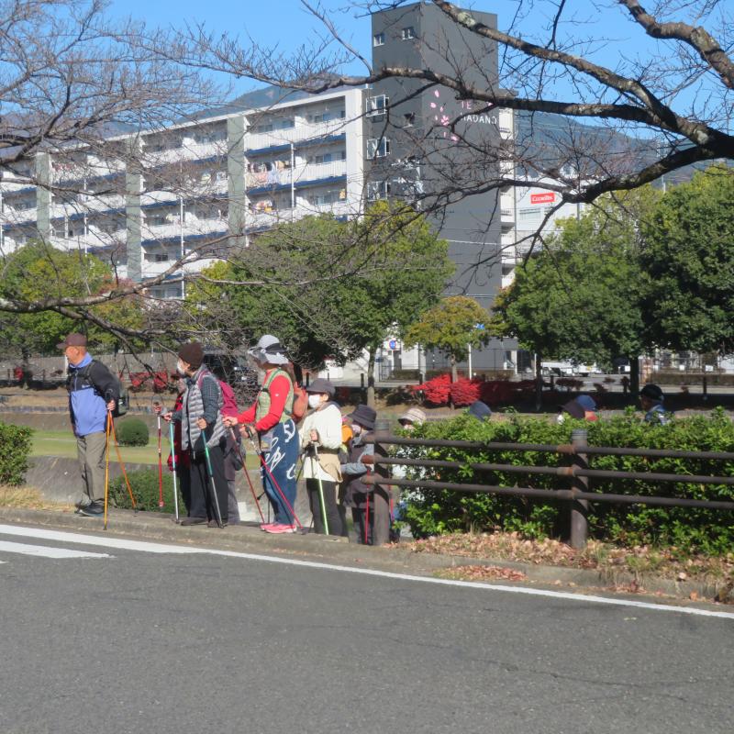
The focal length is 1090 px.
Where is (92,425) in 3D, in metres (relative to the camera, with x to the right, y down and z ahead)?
(-2.95, 0.63, 11.66)

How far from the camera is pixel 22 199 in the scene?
16047 mm

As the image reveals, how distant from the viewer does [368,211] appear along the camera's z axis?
455 inches

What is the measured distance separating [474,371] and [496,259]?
6487 centimetres

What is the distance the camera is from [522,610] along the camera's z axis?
717cm

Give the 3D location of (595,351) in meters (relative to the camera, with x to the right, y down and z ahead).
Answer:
(11.38, -0.75, 53.97)

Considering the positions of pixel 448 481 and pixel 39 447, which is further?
pixel 39 447

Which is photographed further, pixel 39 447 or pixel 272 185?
pixel 39 447

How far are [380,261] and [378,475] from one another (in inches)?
159

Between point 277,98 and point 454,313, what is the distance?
5048 cm

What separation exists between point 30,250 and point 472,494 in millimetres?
9204

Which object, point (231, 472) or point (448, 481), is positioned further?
point (231, 472)

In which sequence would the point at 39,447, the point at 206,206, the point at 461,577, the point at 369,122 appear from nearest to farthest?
1. the point at 461,577
2. the point at 206,206
3. the point at 369,122
4. the point at 39,447

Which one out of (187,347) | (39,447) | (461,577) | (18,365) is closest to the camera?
(461,577)

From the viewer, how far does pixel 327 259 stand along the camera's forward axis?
42.0ft

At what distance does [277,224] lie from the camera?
1520 centimetres

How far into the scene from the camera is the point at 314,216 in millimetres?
14312

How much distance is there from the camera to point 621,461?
8930mm

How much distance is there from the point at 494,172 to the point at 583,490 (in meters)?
3.72

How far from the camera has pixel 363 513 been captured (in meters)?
11.6

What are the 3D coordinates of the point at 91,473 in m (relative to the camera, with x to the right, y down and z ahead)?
(-2.98, 1.16, 11.75)

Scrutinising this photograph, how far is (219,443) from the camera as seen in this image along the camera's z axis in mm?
10820

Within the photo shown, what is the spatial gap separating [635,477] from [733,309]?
41250 millimetres
